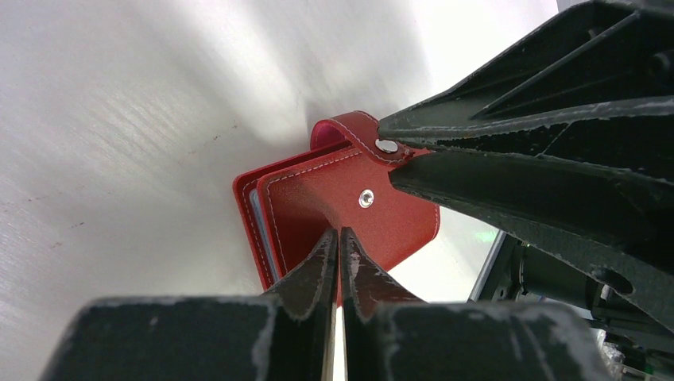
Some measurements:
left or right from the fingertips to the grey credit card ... left
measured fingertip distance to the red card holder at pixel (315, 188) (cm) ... 2.4
